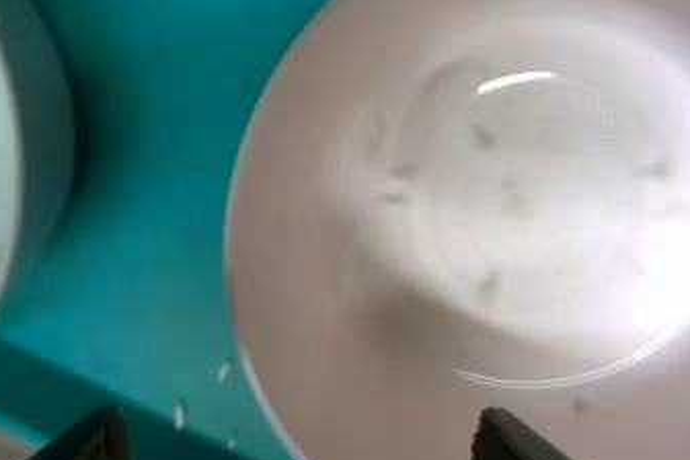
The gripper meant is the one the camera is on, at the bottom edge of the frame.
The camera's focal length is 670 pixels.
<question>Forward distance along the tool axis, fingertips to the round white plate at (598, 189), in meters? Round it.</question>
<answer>about 0.06m</answer>
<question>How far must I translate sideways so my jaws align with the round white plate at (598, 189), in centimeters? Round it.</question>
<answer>right by 6cm</answer>
